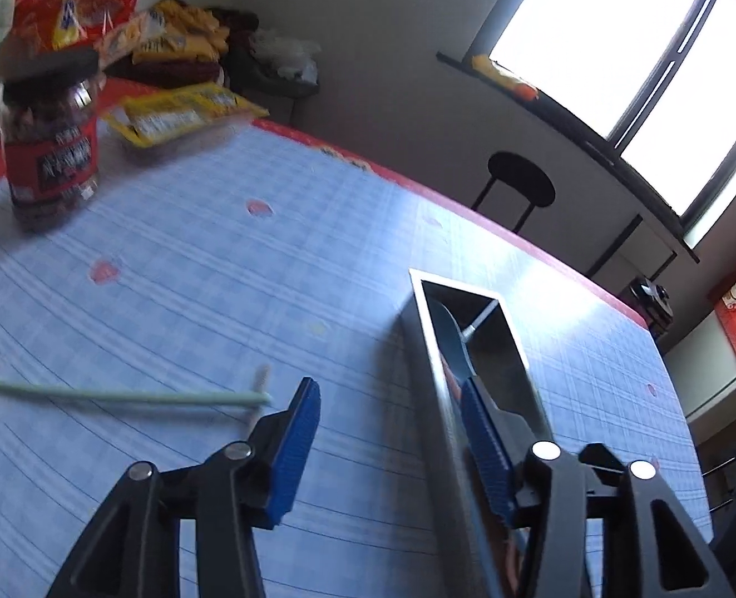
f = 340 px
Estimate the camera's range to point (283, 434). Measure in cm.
~8.5 centimeters

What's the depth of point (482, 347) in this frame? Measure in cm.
~29.9 centimeters

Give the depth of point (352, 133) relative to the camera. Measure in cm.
~110.9 centimeters

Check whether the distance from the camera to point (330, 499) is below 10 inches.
yep

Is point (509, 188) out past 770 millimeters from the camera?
yep

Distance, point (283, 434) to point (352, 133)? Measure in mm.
~1197 millimeters

